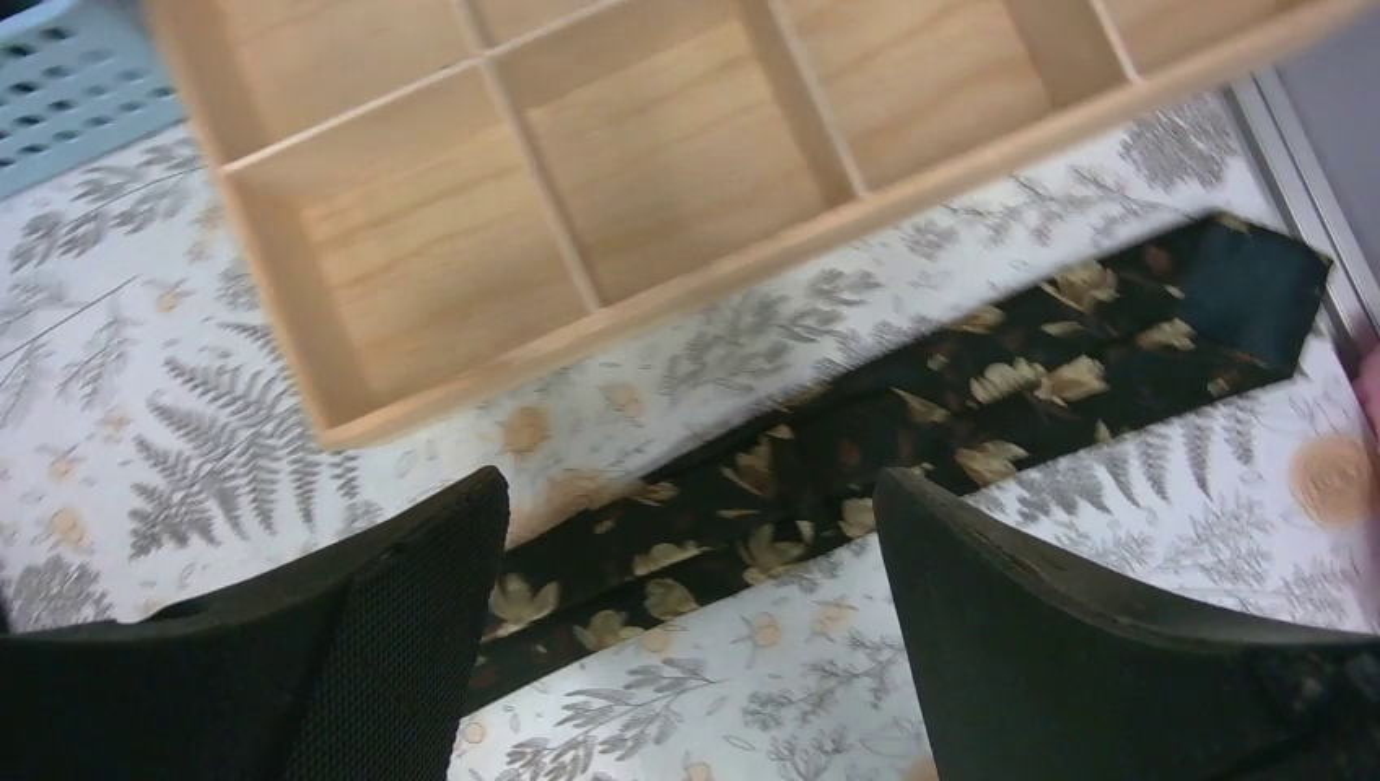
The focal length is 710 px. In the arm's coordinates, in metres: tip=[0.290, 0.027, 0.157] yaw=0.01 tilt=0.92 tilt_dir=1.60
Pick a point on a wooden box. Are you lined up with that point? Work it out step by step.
Wooden box: pixel (524, 239)
Going straight down, the gripper lands at: (708, 456)
Gap right in the image ≈ -0.080 m
Gap up in the image ≈ 0.094 m
Image right, in the arm's axes = (cos(yaw), sin(yaw)) = (cos(0.01), sin(0.01)) = (1.000, 0.010)
Image up, in the arm's axes = (-sin(yaw), cos(yaw)) = (-0.010, 1.000)
Move = gap right × image right + gap up × image up = -0.080 × (1.000, 0.010) + 0.094 × (-0.010, 1.000) = (-0.081, 0.093) m
Target = tip + move = (0.290, 0.027) + (-0.081, 0.093) = (0.209, 0.120) m
Length of the move = √((-0.081)² + 0.093²) = 0.123 m
Lined up (within 0.02 m)? 0.123 ≥ 0.02, so no
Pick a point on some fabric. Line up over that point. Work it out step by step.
Fabric: pixel (1128, 342)
Going straight down, the gripper lands at: (708, 456)
Gap right in the image ≈ 0.177 m
Gap up in the image ≈ 0.046 m
Image right, in the arm's axes = (cos(yaw), sin(yaw)) = (cos(0.01), sin(0.01)) = (1.000, 0.010)
Image up, in the arm's axes = (-sin(yaw), cos(yaw)) = (-0.010, 1.000)
Move = gap right × image right + gap up × image up = 0.177 × (1.000, 0.010) + 0.046 × (-0.010, 1.000) = (0.177, 0.048) m
Target = tip + move = (0.290, 0.027) + (0.177, 0.048) = (0.467, 0.075) m
Length of the move = √(0.177² + 0.048²) = 0.183 m
Already lined up (within 0.02 m)? 0.183 ≥ 0.02, so no
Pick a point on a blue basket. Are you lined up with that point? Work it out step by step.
Blue basket: pixel (88, 98)
Going straight down, the gripper lands at: (708, 456)
Gap right in the image ≈ -0.246 m
Gap up in the image ≈ 0.144 m
Image right, in the arm's axes = (cos(yaw), sin(yaw)) = (cos(0.01), sin(0.01)) = (1.000, 0.010)
Image up, in the arm's axes = (-sin(yaw), cos(yaw)) = (-0.010, 1.000)
Move = gap right × image right + gap up × image up = -0.246 × (1.000, 0.010) + 0.144 × (-0.010, 1.000) = (-0.247, 0.142) m
Target = tip + move = (0.290, 0.027) + (-0.247, 0.142) = (0.043, 0.169) m
Length of the move = √((-0.247)² + 0.142²) = 0.285 m
Lined up (within 0.02 m)? 0.285 ≥ 0.02, so no
